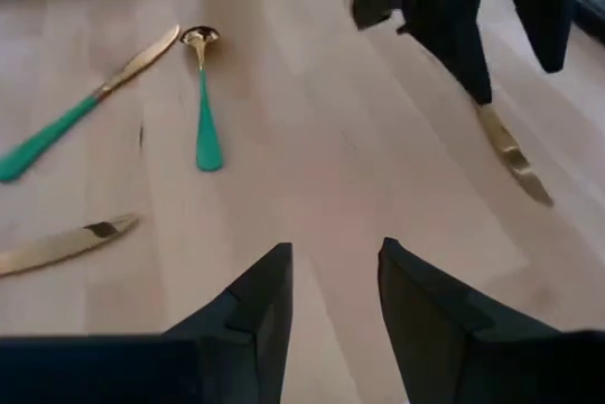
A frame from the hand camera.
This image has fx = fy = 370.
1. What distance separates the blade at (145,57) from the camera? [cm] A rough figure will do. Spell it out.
thirty-six centimetres
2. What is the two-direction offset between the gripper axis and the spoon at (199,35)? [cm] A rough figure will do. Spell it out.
left: twelve centimetres and up: nine centimetres
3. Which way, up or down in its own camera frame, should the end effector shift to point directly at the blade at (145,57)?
up
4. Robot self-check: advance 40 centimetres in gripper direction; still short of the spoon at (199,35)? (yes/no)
no
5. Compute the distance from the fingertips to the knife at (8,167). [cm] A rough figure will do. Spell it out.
twenty-nine centimetres
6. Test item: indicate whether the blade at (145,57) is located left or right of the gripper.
left
